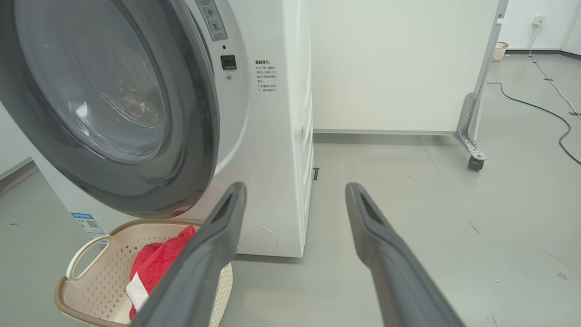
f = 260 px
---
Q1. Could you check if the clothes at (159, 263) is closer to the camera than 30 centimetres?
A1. No

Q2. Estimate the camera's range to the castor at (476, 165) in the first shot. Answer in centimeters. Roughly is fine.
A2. 88 centimetres

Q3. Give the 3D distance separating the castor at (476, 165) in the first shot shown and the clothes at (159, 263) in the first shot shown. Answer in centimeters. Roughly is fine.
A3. 100 centimetres

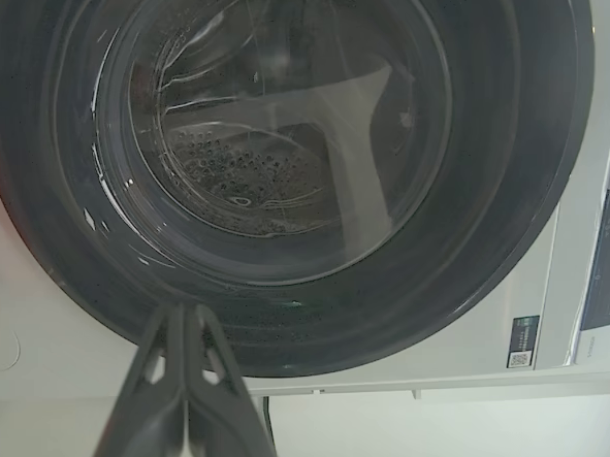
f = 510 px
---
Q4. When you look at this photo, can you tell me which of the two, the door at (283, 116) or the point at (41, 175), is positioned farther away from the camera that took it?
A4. The door at (283, 116)

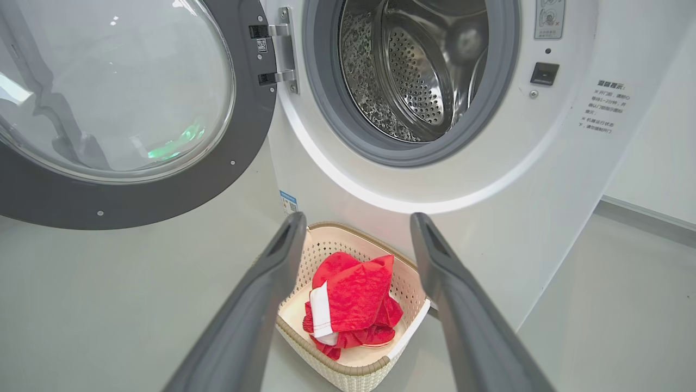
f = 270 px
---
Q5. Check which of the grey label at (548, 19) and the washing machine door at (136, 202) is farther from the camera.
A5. The washing machine door

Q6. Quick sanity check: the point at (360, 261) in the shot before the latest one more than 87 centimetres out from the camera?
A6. No

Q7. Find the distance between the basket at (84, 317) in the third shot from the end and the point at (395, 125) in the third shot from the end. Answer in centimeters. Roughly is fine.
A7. 107 centimetres

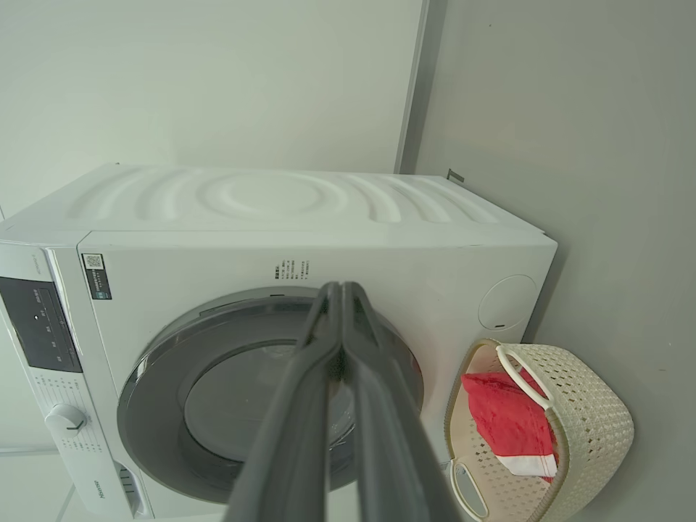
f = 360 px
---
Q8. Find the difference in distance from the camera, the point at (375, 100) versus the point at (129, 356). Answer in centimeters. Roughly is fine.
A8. 54 centimetres

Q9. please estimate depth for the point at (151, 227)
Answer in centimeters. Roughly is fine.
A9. 46 centimetres

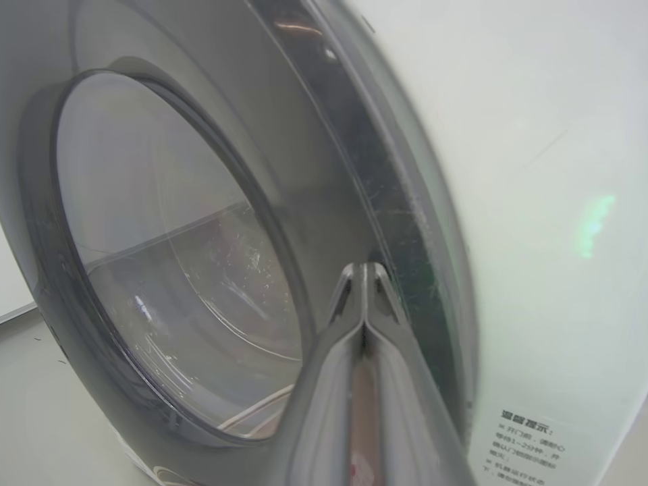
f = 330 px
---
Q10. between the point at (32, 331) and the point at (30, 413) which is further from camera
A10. The point at (32, 331)

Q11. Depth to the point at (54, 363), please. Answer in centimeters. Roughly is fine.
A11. 80 centimetres

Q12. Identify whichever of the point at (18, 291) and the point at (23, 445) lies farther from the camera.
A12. The point at (18, 291)

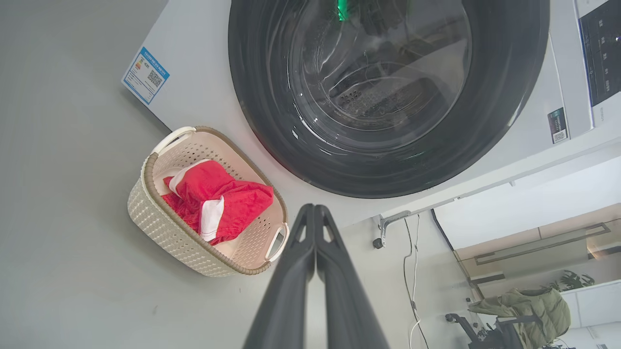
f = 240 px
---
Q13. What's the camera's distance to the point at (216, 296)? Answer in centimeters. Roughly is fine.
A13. 52 centimetres

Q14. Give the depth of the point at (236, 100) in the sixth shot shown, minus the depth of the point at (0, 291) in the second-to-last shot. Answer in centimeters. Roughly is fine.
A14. -38 centimetres

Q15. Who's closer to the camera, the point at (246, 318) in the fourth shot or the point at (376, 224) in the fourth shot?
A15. The point at (246, 318) in the fourth shot

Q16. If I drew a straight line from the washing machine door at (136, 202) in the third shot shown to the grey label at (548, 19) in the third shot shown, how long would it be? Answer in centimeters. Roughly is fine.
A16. 55 centimetres

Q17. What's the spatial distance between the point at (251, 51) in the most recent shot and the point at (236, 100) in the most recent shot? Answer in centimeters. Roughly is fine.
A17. 10 centimetres

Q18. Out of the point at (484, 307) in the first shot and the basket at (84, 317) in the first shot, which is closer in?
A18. The basket at (84, 317) in the first shot

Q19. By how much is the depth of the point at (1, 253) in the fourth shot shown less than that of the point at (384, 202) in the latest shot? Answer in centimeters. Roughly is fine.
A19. 15 centimetres

